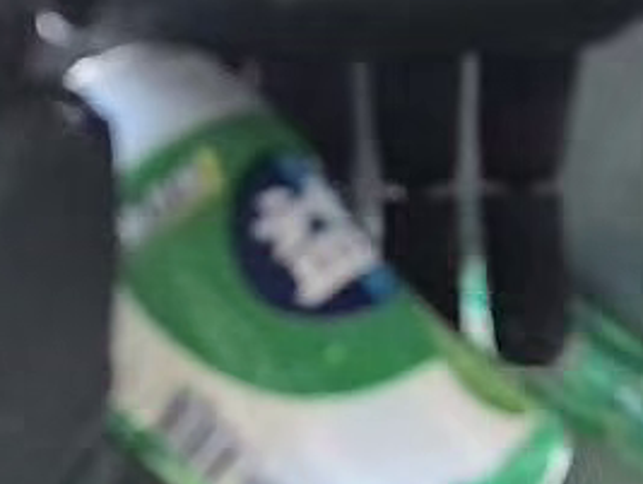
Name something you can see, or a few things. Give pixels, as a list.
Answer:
- canister [302, 369]

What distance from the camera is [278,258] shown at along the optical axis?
8.4 cm

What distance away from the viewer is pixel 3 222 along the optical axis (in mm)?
57

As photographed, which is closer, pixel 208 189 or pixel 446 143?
pixel 208 189

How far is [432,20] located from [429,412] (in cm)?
4.2

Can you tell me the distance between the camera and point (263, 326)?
0.265 ft

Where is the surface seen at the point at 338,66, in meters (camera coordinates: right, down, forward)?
(0.003, -0.026, 0.107)

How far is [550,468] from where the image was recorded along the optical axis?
0.085 metres

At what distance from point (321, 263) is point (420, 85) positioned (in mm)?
40

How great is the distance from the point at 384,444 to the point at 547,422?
2.2 centimetres

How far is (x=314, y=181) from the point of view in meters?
0.091

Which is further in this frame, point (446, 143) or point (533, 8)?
point (446, 143)

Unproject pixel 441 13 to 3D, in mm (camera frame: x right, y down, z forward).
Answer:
(11, -21, 64)

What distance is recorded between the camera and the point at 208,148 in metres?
0.088

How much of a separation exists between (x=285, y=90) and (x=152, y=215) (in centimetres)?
3.4

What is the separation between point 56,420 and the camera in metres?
0.066

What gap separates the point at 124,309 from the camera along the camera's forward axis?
84 millimetres
